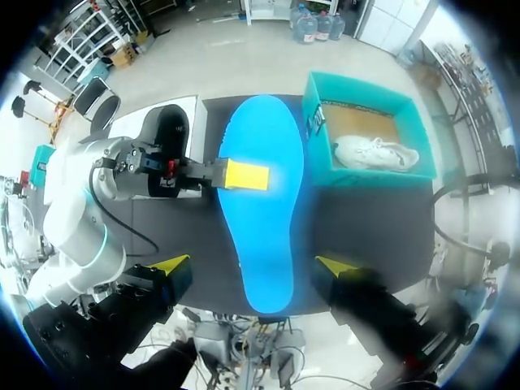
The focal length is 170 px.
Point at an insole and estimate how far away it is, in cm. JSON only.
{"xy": [261, 136], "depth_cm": 16.9}
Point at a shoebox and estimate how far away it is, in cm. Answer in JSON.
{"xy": [342, 106], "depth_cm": 47.2}
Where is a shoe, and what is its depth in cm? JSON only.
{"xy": [356, 152], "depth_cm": 39.3}
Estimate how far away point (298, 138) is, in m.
0.17
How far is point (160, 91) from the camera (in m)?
1.46
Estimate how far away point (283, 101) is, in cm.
50.5
